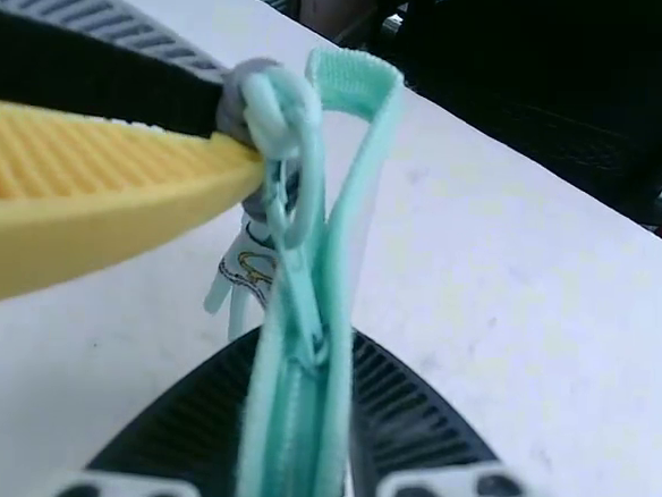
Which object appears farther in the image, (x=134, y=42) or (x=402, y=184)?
(x=402, y=184)

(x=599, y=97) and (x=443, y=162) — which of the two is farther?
(x=599, y=97)

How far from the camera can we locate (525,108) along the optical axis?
67.1 centimetres

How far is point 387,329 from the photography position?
0.330 meters

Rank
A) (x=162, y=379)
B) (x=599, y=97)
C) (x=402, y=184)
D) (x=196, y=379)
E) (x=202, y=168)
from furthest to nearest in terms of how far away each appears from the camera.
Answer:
(x=599, y=97)
(x=402, y=184)
(x=162, y=379)
(x=196, y=379)
(x=202, y=168)

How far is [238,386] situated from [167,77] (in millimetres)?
60

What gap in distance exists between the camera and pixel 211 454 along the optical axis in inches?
3.36

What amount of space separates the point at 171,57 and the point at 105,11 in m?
0.013

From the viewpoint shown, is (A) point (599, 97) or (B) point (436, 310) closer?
(B) point (436, 310)

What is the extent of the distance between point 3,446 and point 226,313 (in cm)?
12.7

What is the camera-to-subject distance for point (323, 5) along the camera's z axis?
1.181 meters

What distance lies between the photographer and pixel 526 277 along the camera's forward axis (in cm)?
38.2

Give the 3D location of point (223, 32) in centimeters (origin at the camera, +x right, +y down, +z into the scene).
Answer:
(-9.9, -19.9, 47.4)

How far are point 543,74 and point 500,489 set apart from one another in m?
0.653

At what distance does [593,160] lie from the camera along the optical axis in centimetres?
65.7

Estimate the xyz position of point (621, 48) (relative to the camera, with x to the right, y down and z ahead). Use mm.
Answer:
(315, -217, 556)

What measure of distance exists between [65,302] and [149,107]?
240 millimetres

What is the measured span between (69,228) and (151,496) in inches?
1.54

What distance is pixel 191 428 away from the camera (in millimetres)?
91

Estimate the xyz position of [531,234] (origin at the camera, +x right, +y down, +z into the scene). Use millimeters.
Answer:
(160, -11, 409)

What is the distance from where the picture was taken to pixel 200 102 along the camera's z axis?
0.303ft

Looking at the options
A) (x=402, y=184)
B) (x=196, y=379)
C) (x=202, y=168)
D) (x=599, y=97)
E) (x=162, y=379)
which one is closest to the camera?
(x=202, y=168)

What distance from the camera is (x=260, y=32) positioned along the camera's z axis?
0.486 m
